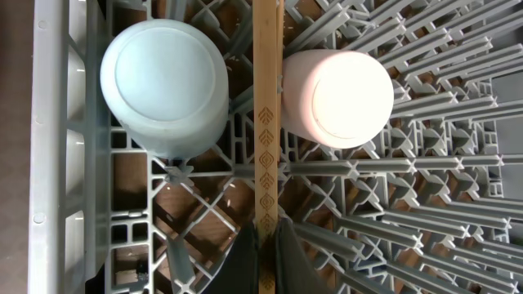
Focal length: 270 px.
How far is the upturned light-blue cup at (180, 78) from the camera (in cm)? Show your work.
Physical size: about 5.6 cm
Endpoints: (121, 123), (218, 50)
Apparent size = sqrt((218 - 121)^2 + (123 - 50)^2) = 121 px
Distance from the camera = focal length * physical size / apparent size = 270 * 5.6 / 121 = 12.5 cm
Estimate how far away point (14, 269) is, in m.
0.174
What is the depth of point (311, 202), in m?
0.248
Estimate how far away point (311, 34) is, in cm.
20.6
